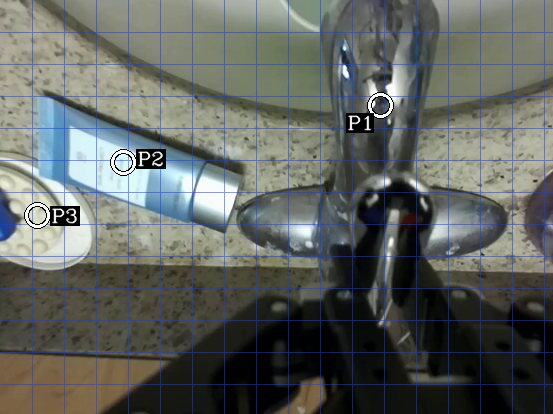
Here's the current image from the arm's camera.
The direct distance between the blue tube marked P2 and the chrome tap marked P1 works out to 0.15 m.
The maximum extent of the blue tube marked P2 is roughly 0.12 m.
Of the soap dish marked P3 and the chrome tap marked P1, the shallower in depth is the chrome tap.
